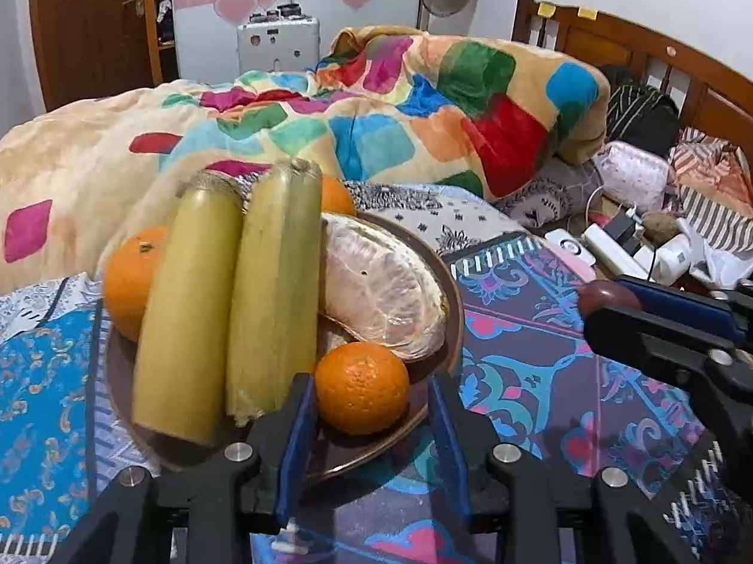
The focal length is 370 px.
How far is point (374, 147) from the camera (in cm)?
48.7
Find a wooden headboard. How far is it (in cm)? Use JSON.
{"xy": [627, 40], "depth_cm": 81.8}
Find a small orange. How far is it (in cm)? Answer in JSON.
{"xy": [361, 380], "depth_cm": 12.9}
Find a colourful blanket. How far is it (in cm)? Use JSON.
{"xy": [135, 146], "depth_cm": 42.0}
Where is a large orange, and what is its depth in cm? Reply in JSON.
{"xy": [132, 264], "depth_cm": 14.9}
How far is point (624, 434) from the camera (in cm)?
14.8
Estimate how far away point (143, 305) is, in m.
0.146
